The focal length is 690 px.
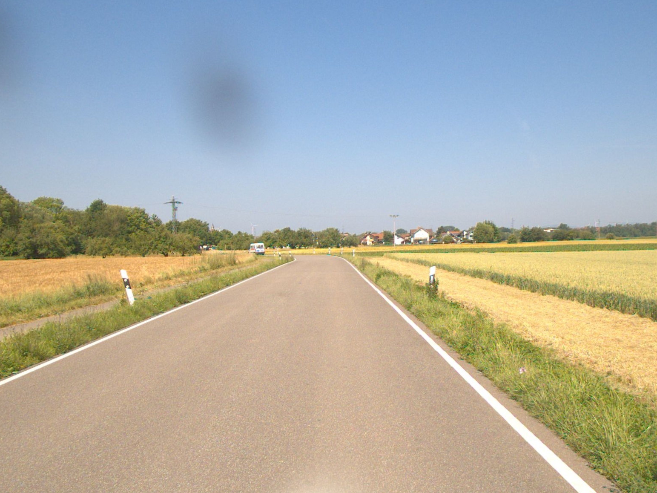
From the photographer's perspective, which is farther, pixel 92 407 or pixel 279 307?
pixel 279 307

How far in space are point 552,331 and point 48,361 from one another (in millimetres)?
9749

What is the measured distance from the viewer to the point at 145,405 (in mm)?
6824

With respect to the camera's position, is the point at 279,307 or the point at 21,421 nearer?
the point at 21,421

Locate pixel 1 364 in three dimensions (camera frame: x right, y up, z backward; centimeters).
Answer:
(-417, -143, -890)

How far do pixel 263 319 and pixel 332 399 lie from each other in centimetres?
746

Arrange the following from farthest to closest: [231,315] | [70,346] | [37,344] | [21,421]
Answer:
[231,315], [70,346], [37,344], [21,421]

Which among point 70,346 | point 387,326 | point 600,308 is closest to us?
point 70,346

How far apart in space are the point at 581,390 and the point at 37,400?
5.51m

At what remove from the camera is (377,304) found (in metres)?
17.6

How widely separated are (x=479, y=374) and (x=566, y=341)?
5.56 m

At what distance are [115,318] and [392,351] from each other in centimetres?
671

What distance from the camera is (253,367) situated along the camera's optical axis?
8.56 meters

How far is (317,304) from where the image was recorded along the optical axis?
17436 mm

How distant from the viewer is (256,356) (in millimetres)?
9434

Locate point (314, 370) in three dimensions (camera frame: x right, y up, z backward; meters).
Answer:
(-0.17, -1.43, -8.35)

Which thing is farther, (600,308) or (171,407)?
(600,308)

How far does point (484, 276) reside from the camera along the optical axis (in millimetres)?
37256

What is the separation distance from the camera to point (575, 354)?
36.1 ft

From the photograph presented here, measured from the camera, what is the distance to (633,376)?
29.9ft

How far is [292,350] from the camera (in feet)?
32.6

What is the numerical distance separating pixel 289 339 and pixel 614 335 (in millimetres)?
7039

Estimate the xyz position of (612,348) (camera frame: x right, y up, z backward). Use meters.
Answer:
(5.04, -1.73, -12.09)
